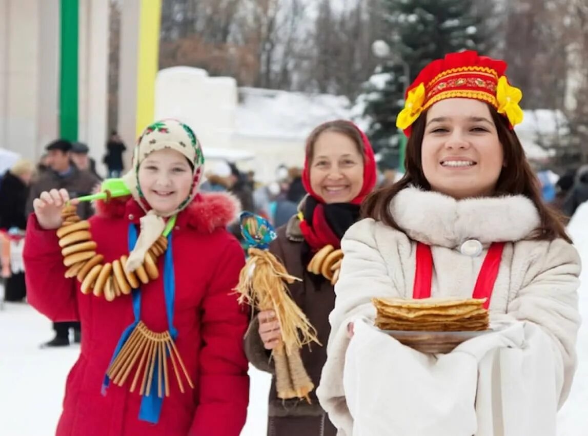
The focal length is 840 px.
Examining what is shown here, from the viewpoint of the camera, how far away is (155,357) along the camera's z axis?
288cm

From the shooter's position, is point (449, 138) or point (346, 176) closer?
point (449, 138)

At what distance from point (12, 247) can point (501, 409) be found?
899 centimetres

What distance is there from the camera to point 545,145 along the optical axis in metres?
32.1

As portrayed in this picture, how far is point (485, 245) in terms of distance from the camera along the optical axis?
201 cm

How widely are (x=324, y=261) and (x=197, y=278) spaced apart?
1.49ft

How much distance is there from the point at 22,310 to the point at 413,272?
355 inches

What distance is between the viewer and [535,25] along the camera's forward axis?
139 feet

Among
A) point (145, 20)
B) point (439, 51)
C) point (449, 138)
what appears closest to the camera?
point (449, 138)

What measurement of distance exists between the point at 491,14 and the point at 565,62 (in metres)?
13.1

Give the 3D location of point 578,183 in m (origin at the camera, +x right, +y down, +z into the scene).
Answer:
(4.40, -0.53, 13.01)

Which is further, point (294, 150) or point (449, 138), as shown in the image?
point (294, 150)

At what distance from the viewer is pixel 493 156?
2.06 m

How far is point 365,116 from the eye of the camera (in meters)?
31.4

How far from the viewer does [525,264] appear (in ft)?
6.43

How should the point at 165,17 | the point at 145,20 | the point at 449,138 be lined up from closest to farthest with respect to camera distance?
the point at 449,138
the point at 145,20
the point at 165,17

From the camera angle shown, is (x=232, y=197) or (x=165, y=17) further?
(x=165, y=17)

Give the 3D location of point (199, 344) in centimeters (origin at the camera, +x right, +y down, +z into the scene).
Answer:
(-34, 45, 299)

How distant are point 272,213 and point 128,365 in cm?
1163

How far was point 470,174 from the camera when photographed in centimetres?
205

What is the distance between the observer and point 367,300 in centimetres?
193

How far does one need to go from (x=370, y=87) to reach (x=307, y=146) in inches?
1114

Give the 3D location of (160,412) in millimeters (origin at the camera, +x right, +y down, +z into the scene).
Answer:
(-454, 663, 2867)
